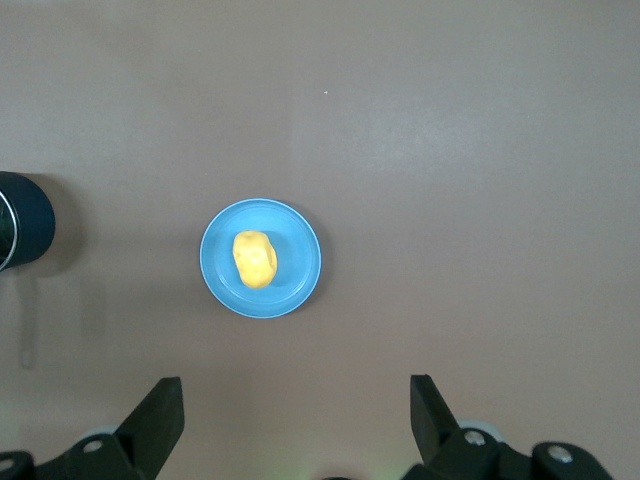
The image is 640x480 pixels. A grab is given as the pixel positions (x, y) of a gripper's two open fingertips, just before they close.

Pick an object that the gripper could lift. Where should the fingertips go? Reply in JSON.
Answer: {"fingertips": [[231, 259], [282, 255]]}

